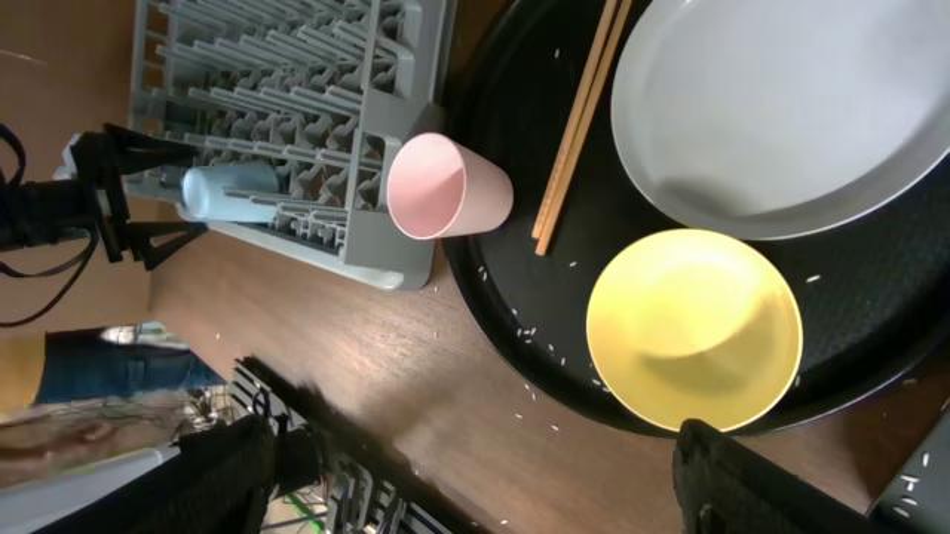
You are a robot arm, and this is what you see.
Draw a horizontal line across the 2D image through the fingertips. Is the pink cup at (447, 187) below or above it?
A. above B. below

A

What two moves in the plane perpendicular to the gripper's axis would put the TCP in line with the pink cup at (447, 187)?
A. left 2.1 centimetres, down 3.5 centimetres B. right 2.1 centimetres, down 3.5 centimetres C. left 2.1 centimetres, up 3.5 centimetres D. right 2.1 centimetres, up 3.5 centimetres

A

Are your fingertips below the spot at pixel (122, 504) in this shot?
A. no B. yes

A

